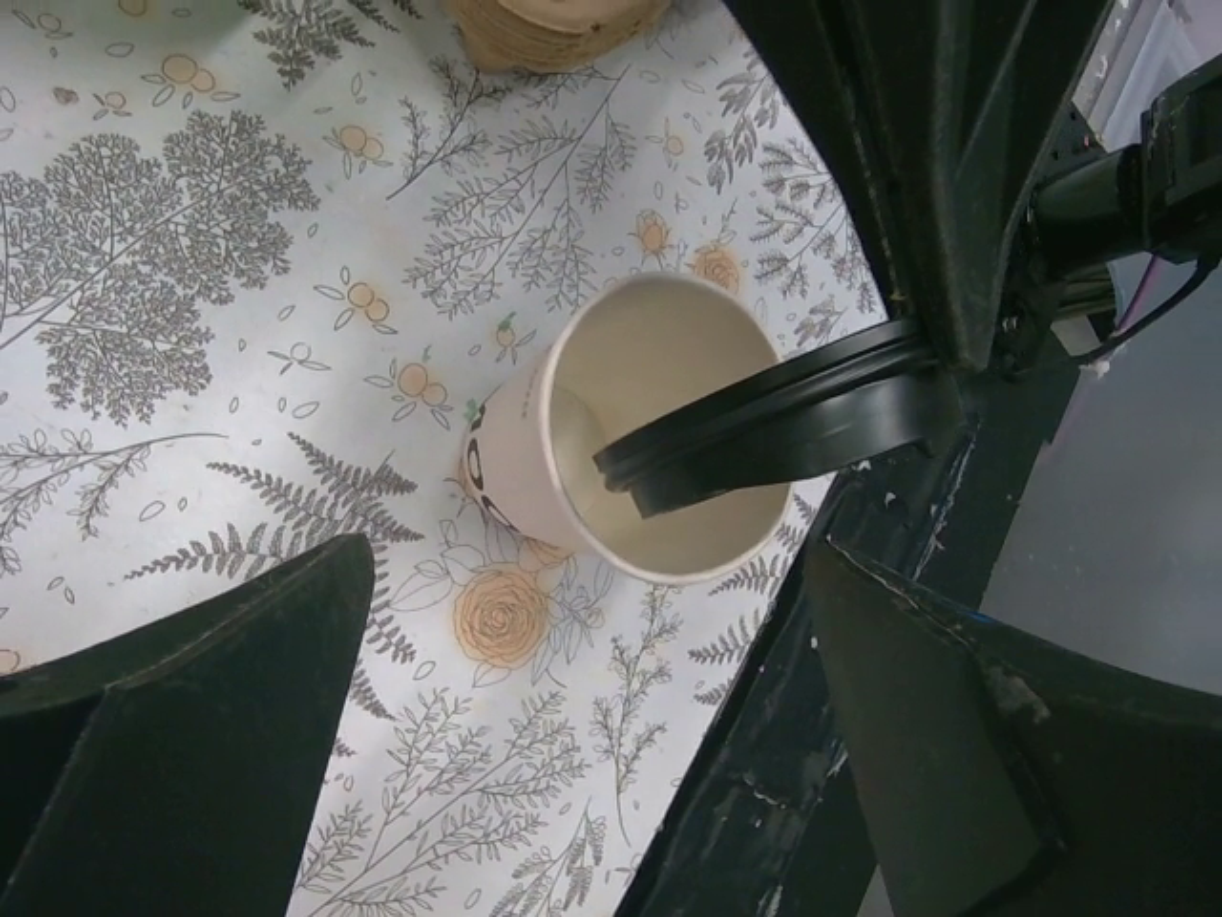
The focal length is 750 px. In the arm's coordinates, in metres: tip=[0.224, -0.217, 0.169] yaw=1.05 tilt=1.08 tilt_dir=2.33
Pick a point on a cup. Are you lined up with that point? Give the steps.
Cup: pixel (659, 342)
Spot straight below the gripper: (404, 559)
Error right in the image ≈ 0.059 m
Error up in the image ≈ 0.070 m
Image right, in the arm's axes = (cos(yaw), sin(yaw)) = (cos(1.05), sin(1.05)) = (0.498, 0.867)
Image up, in the arm's axes = (-sin(yaw), cos(yaw)) = (-0.867, 0.498)
Move = error right * image right + error up * image up = 0.059 * (0.498, 0.867) + 0.070 * (-0.867, 0.498) = (-0.031, 0.086) m
Target = tip + move = (0.224, -0.217) + (-0.031, 0.086) = (0.193, -0.131) m
Distance to move = sqrt((-0.031)^2 + 0.086^2) = 0.091 m
Lined up (within 0.02 m)? 0.091 >= 0.02, so no
